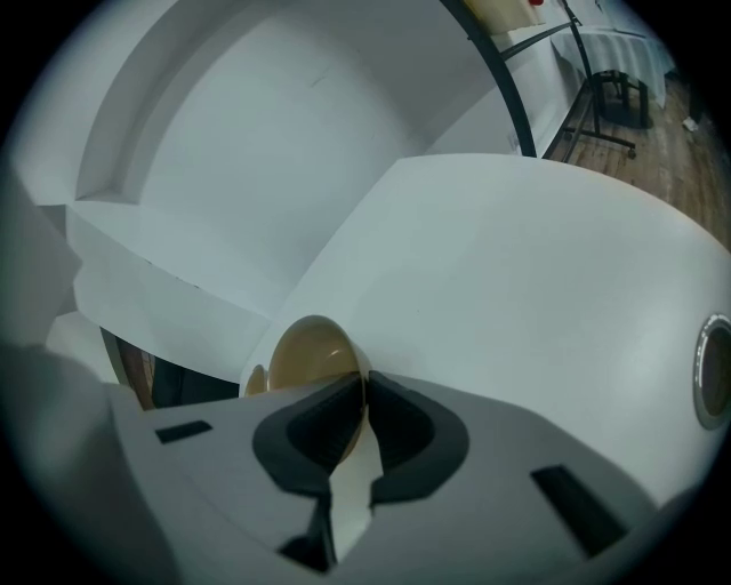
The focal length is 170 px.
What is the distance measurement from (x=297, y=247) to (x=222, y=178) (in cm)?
30.2

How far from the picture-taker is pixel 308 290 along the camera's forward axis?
34.3cm

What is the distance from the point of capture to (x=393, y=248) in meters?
0.20

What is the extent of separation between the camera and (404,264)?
0.18 m

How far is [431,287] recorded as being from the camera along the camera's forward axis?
14.5 cm

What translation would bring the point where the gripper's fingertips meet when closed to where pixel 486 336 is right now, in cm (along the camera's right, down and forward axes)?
(8.8, -2.2, -0.9)

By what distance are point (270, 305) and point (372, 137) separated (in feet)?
1.86

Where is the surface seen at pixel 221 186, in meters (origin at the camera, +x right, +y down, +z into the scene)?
(-0.393, -0.283, 0.355)

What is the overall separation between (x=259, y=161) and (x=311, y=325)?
487mm

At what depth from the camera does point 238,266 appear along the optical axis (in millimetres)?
389

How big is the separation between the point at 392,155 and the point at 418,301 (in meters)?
0.54

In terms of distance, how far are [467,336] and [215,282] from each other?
0.51 meters

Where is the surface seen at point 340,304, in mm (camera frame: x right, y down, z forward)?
(-30, 22, 236)

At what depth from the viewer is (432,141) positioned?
460 millimetres

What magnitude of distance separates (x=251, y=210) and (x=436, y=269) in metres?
0.52

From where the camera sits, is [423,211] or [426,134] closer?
[423,211]

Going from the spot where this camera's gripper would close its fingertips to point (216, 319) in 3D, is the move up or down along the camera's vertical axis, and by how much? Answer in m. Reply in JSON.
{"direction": "down", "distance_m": 0.030}

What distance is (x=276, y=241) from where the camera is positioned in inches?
19.21

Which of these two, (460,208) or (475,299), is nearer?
(475,299)

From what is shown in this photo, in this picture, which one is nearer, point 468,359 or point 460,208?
point 468,359

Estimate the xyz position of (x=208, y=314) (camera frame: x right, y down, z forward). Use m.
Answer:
(-0.408, 0.069, 0.364)

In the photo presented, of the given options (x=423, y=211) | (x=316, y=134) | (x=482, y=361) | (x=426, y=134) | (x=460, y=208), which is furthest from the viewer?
(x=426, y=134)

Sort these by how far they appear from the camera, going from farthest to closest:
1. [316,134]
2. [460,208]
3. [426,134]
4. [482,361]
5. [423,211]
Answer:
[426,134] → [316,134] → [423,211] → [460,208] → [482,361]

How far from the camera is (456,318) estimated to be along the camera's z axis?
11.8 cm

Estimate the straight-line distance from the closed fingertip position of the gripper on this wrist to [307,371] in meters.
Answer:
0.07

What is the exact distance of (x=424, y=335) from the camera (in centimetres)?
13.1

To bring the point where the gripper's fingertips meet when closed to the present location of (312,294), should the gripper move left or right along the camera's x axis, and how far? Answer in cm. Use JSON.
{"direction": "left", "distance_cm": 8.9}
